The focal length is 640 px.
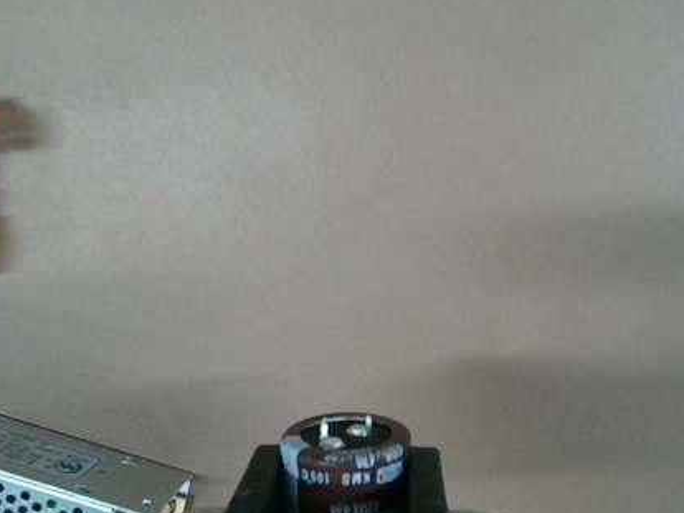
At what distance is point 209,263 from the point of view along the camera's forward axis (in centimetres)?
26.8

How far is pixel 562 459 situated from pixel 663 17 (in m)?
0.178

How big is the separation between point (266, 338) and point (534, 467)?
4.83 inches

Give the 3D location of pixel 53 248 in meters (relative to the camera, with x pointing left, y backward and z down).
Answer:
(0.121, -0.277, -0.003)

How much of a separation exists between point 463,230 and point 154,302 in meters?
0.132

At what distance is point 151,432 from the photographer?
28.0 cm

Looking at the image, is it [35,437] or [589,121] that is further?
[35,437]

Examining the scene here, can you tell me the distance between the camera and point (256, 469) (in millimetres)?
149

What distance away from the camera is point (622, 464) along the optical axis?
0.252 m

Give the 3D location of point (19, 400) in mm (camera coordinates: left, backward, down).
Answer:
(141, -288, 63)

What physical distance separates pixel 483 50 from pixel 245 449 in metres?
0.190

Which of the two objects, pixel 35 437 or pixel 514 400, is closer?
pixel 514 400

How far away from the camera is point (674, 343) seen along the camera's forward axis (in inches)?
9.62

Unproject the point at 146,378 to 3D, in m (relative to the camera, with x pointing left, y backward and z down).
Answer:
(0.083, -0.278, 0.052)

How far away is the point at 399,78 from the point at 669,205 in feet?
0.381

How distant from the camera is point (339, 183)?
0.257 meters

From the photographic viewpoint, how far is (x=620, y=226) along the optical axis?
0.243 metres

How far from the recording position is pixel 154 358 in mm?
276

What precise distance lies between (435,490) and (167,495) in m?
0.162

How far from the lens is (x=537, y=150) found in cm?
24.4

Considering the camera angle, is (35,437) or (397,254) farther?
(35,437)
